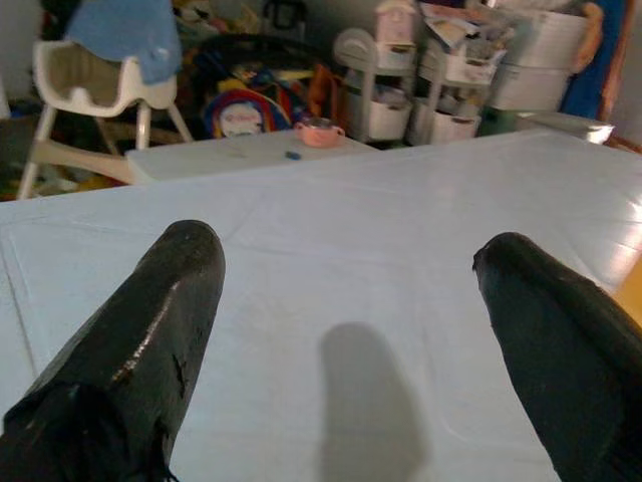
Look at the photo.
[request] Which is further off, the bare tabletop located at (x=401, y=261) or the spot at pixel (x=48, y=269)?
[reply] The bare tabletop located at (x=401, y=261)
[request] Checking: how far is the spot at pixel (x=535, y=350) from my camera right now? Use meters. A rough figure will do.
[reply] About 0.08 meters
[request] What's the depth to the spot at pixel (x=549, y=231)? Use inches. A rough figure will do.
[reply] About 12 inches
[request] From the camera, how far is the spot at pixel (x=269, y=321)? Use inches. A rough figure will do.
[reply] About 7 inches
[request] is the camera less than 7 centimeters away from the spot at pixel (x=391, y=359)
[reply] No
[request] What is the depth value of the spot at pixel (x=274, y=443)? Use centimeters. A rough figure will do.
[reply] About 13 centimeters
